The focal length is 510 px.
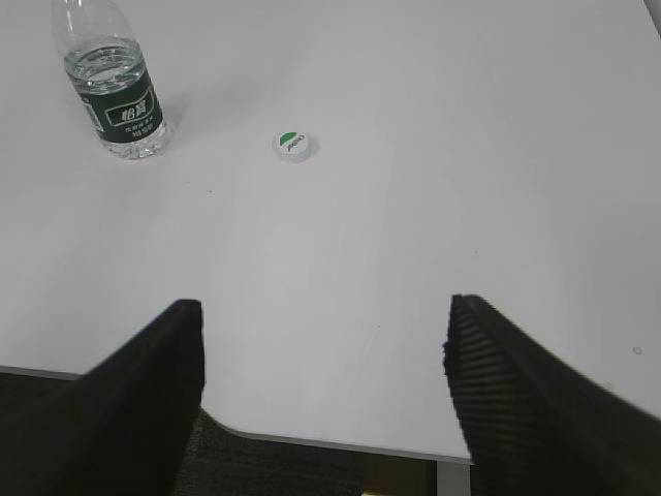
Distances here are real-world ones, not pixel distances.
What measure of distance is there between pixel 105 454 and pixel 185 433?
3.8 cm

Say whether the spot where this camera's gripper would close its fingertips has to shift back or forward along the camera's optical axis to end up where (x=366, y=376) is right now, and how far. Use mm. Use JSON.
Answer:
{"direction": "forward", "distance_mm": 224}

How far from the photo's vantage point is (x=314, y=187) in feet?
1.444

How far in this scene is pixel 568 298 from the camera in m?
0.382

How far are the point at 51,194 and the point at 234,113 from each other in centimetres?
17.6

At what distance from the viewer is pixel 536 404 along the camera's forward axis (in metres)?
0.077

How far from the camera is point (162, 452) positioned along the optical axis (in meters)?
0.095

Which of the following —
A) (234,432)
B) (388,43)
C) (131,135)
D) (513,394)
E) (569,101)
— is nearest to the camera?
(513,394)

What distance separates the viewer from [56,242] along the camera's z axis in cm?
40.3

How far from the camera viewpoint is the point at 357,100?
506 millimetres

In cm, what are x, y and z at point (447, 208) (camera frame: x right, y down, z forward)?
(9.7, -1.8, 42.9)

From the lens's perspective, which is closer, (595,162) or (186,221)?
(186,221)

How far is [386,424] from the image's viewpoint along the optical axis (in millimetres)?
327

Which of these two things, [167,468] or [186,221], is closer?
[167,468]

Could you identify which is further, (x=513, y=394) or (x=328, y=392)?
(x=328, y=392)

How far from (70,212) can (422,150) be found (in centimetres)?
30.8

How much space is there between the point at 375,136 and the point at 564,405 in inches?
16.44

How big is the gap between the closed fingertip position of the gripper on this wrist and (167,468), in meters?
0.043

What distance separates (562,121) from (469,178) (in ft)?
0.410

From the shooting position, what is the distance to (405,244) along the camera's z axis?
0.408 metres

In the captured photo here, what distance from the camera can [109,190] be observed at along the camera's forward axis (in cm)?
43.4

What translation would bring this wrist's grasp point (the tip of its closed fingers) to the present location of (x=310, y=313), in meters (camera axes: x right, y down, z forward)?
(-0.015, 0.036, 0.250)

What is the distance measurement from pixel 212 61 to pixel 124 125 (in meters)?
0.155

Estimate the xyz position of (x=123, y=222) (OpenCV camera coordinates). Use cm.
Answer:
(-17.1, -0.5, 41.5)

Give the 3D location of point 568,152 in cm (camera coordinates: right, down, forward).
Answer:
(21.6, -7.1, 46.9)

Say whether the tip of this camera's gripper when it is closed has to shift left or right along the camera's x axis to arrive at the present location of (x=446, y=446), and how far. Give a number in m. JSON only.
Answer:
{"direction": "right", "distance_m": 0.072}

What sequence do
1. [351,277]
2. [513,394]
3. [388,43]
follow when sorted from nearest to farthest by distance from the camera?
[513,394] < [351,277] < [388,43]
